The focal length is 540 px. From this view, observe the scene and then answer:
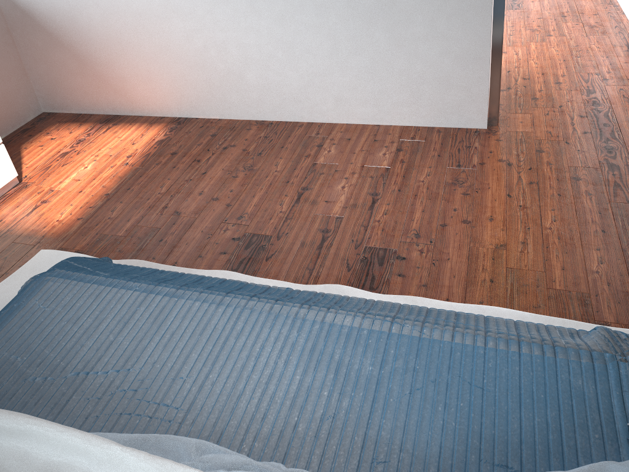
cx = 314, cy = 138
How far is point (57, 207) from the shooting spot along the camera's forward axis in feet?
8.80

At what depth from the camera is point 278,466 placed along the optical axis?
3.62ft

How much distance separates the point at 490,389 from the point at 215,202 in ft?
5.28

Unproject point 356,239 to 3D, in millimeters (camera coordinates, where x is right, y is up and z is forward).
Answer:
(173, -415, 2198)

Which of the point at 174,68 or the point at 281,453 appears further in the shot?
the point at 174,68

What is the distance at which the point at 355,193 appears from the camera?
248cm

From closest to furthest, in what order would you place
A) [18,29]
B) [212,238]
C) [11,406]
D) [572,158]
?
[11,406], [212,238], [572,158], [18,29]

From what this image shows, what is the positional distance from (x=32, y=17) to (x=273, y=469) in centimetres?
320

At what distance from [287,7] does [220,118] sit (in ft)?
2.89

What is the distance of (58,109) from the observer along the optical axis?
3.73 metres

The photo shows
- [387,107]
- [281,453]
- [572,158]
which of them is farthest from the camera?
[387,107]

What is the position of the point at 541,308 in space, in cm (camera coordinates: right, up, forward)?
(76, -56, 179)

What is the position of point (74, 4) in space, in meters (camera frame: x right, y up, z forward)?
(-1.45, 0.81, 3.24)

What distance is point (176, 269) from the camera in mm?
2163

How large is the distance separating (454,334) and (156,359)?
79cm

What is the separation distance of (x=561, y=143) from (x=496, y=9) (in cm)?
73

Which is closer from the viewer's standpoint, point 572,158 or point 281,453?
point 281,453

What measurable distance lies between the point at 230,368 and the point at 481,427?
24.2 inches

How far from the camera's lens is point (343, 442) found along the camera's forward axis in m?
1.17

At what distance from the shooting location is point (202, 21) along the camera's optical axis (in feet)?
9.95

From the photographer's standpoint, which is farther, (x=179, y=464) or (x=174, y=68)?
(x=174, y=68)

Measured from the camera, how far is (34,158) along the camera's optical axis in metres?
3.17

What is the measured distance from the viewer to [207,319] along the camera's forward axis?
59.9 inches
